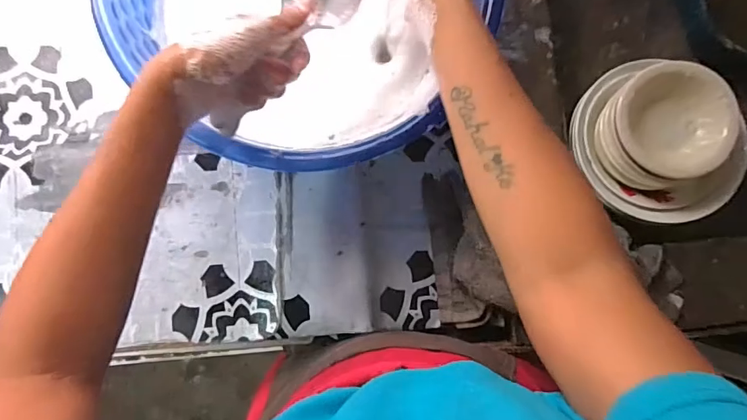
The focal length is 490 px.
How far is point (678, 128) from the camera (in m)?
0.457
